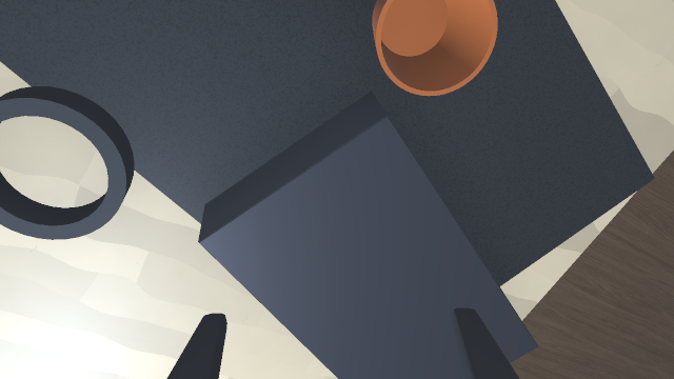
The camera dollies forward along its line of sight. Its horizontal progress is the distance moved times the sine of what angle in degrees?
approximately 29°
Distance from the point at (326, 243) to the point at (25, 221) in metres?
approximately 0.197 meters
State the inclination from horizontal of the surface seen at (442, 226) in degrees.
approximately 0°
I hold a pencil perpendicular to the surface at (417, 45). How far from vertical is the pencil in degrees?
approximately 0°
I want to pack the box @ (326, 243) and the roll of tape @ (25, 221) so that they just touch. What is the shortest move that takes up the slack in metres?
approximately 0.052 meters
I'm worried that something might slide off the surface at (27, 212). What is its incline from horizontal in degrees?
approximately 90°
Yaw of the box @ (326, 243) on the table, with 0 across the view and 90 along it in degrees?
approximately 56°
